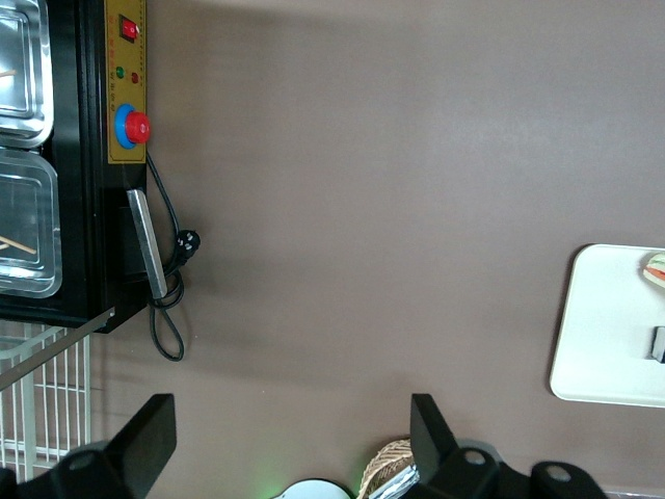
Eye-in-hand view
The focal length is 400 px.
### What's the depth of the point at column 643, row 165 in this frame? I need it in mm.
561 millimeters.

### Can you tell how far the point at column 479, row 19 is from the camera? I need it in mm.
533 millimeters.

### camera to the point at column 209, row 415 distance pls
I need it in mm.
684 millimeters.

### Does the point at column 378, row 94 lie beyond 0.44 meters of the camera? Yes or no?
Yes.

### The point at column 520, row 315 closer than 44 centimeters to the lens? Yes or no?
No.

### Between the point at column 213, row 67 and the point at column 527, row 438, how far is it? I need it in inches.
29.6 inches.

